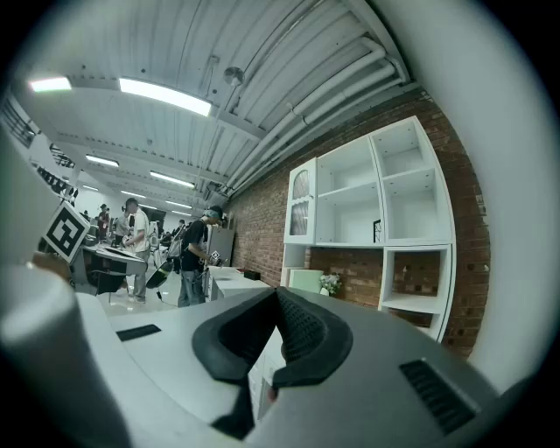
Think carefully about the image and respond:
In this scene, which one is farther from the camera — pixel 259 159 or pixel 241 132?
pixel 259 159

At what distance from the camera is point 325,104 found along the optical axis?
94.2 cm

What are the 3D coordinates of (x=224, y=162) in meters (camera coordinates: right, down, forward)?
(-1.172, -1.305, 2.622)

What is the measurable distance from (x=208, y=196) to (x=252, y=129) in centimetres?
290.3

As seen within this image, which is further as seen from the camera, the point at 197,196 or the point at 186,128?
the point at 197,196

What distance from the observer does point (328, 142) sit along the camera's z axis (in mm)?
1254

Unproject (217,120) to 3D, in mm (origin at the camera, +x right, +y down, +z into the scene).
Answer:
(-781, -1310, 1363)

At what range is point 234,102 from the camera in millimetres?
1303

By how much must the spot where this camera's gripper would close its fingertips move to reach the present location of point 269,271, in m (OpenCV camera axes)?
(-0.113, 0.588, 1.541)

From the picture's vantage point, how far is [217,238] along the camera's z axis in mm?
2586

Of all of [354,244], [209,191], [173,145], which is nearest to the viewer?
[354,244]

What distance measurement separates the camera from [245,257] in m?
2.27

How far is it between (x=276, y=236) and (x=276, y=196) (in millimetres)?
590

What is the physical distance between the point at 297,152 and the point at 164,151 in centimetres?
289.0

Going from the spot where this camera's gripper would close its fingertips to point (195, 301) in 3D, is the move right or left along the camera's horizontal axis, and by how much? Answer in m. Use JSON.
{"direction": "left", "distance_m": 0.905}

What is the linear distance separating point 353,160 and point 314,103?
33.31 inches

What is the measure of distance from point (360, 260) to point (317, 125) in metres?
1.38

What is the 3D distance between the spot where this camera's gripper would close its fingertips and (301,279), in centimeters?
84.8

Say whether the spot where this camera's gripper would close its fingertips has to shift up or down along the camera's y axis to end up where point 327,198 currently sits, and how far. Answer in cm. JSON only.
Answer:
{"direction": "up", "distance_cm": 21.5}

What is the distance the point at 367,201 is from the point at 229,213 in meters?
3.52

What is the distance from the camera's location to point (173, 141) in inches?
75.24

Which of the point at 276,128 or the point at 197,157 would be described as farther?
the point at 197,157

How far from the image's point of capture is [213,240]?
252.7 cm

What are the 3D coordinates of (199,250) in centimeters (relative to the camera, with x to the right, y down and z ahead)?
(-84.8, 30.9, 129.6)

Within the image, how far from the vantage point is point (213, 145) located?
209.3cm

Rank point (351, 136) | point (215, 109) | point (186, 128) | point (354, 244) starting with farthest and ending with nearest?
point (186, 128), point (215, 109), point (351, 136), point (354, 244)

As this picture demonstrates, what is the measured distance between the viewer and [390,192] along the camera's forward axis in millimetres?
606
